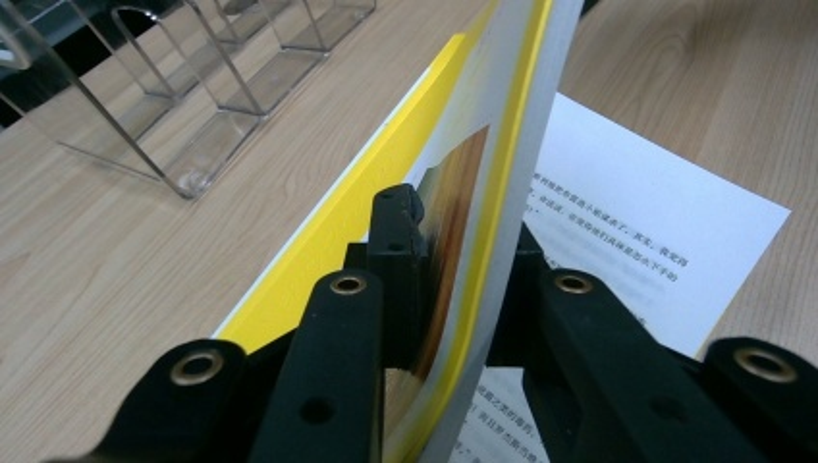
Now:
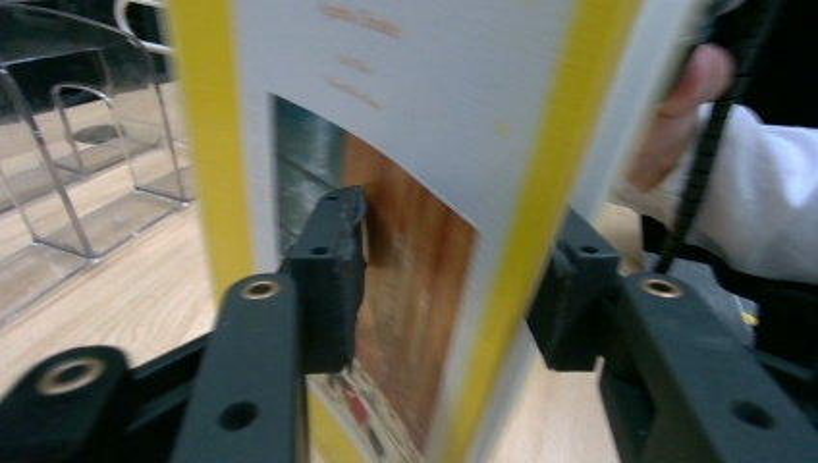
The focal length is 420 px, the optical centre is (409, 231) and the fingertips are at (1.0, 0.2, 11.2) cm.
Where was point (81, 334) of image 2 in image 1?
[269, 179]
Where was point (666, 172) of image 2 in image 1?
out of view
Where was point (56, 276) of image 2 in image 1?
[240, 135]
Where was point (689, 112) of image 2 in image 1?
out of view
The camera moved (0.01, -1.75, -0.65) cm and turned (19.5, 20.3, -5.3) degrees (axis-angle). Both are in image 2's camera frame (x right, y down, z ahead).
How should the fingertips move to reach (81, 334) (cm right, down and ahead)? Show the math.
Same point in image 1: (269, 179)
Lens distortion: small, but the point shifts too little to triangulate reliably
Depth: about 22.3 cm
Right of the camera: about -17.6 cm
Down from the camera: about 5.5 cm
From the fingertips = (right, down, depth) - fingertips = (-17.6, 5.5, 22.3) - (1.0, 0.2, 11.2) = (-18.6, 5.3, 11.1) cm
Between the fingers? no
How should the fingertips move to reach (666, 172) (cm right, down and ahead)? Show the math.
Same point in image 1: out of view, so can't triangulate
Depth: about 28.2 cm
Right of the camera = (x - centre x) * depth / focal length = (666 - 409) * 28.2 / 420 = 17.3 cm
Down from the camera = (y - centre y) * depth / focal length = (172 - 231) * 28.2 / 420 = -4.0 cm
From the fingertips = (right, down, depth) - fingertips = (17.3, -4.0, 28.2) - (1.0, 0.2, 11.2) = (16.3, -4.2, 17.0) cm
Between the fingers? no
